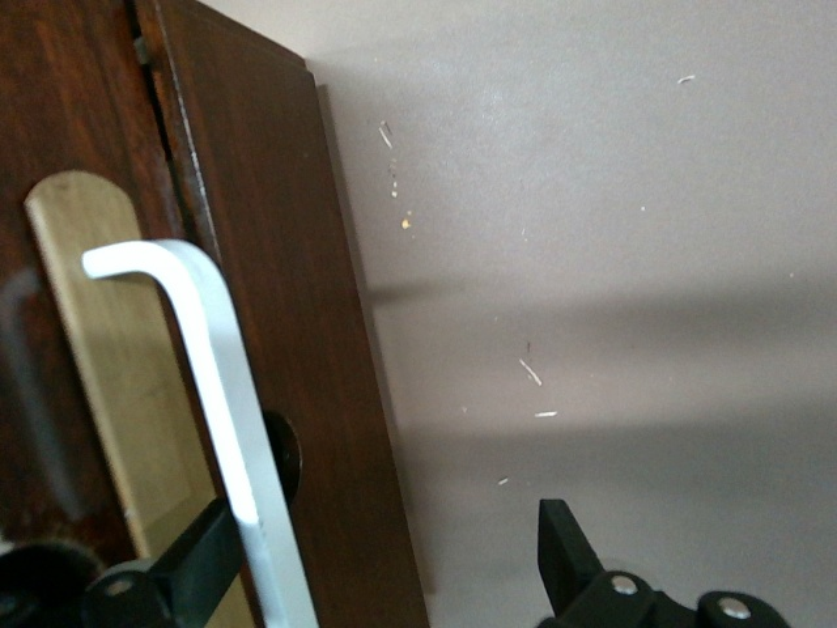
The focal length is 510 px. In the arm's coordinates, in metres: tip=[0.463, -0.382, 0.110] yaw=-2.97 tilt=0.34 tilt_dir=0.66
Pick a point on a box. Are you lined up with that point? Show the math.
Box: at (64, 92)
Going straight down, the gripper lands at: (468, 382)
Gap right in the picture ≈ -0.078 m
Gap up in the picture ≈ 0.128 m
Picture right, in the arm's axes = (cos(yaw), sin(yaw)) = (cos(-2.97), sin(-2.97)) = (-0.985, -0.171)
Picture up, in the arm's axes = (-sin(yaw), cos(yaw)) = (0.171, -0.985)
Move = gap right * picture right + gap up * picture up = -0.078 * (-0.985, -0.171) + 0.128 * (0.171, -0.985) = (0.099, -0.113) m
Goal = tip + move = (0.463, -0.382) + (0.099, -0.113) = (0.562, -0.495) m
Distance to move = sqrt(0.099^2 + (-0.113)^2) = 0.150 m
Lined up (within 0.02 m)? 0.150 >= 0.02, so no
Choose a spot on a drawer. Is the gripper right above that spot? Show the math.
Drawer: at (281, 326)
Going straight down, the gripper lands at: (468, 382)
Gap right in the picture ≈ -0.057 m
Gap up in the picture ≈ 0.050 m
Picture right, in the arm's axes = (cos(yaw), sin(yaw)) = (cos(-2.97), sin(-2.97)) = (-0.985, -0.171)
Picture up, in the arm's axes = (-sin(yaw), cos(yaw)) = (0.171, -0.985)
Move = gap right * picture right + gap up * picture up = -0.057 * (-0.985, -0.171) + 0.050 * (0.171, -0.985) = (0.065, -0.040) m
Goal = tip + move = (0.463, -0.382) + (0.065, -0.040) = (0.528, -0.422) m
Distance to move = sqrt(0.065^2 + (-0.040)^2) = 0.076 m
Lined up (within 0.02 m)? 0.076 >= 0.02, so no
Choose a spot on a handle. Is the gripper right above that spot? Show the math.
Handle: at (216, 431)
Going straight down, the gripper lands at: (468, 382)
Gap right in the picture ≈ -0.032 m
Gap up in the picture ≈ 0.042 m, ignoring height (the point only appears below the landing spot because of the viewpoint)
Picture right, in the arm's axes = (cos(yaw), sin(yaw)) = (cos(-2.97), sin(-2.97)) = (-0.985, -0.171)
Picture up, in the arm's axes = (-sin(yaw), cos(yaw)) = (0.171, -0.985)
Move = gap right * picture right + gap up * picture up = -0.032 * (-0.985, -0.171) + 0.042 * (0.171, -0.985) = (0.039, -0.036) m
Goal = tip + move = (0.463, -0.382) + (0.039, -0.036) = (0.502, -0.418) m
Distance to move = sqrt(0.039^2 + (-0.036)^2) = 0.053 m
Lined up (within 0.02 m)? 0.053 >= 0.02, so no
